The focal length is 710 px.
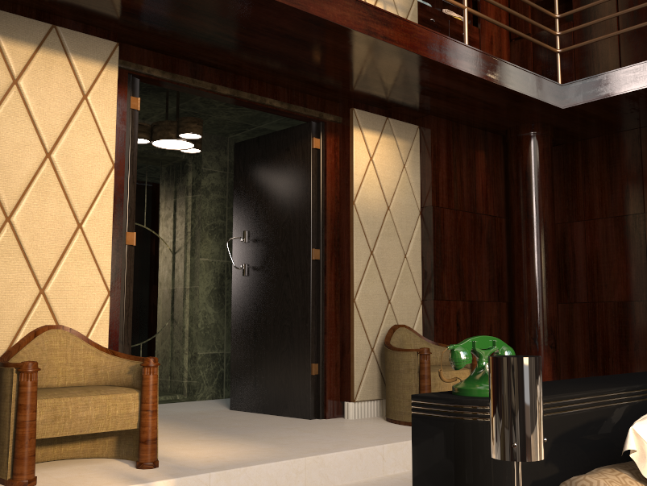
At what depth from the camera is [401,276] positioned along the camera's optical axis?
14.8 feet

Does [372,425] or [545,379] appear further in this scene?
[545,379]

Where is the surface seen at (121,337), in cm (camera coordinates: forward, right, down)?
(344, -96, 45)

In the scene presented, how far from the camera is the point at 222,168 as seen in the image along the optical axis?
5.62 metres

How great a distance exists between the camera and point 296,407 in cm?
425

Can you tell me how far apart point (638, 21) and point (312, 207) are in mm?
2643

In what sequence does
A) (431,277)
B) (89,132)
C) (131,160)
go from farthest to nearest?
(431,277) → (131,160) → (89,132)

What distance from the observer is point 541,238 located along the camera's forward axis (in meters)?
4.78

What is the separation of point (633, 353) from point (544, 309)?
0.76 meters

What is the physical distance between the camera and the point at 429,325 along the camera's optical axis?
179 inches

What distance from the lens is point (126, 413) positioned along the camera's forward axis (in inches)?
109

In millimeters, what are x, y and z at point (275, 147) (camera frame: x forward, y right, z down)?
(4587, -303, -608)

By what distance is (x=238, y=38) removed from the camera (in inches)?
137

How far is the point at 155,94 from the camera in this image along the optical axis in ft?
15.2

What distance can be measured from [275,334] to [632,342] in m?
2.49

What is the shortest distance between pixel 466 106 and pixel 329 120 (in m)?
0.89

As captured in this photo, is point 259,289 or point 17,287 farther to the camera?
point 259,289

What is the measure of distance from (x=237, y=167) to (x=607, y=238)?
269cm

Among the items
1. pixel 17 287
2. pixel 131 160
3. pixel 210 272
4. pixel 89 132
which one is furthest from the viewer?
pixel 210 272

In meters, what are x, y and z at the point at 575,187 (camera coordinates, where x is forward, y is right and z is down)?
(5.31, 1.90, -0.42)

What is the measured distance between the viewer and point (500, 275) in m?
5.03

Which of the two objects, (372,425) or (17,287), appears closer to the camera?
(17,287)

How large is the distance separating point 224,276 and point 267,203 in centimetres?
114
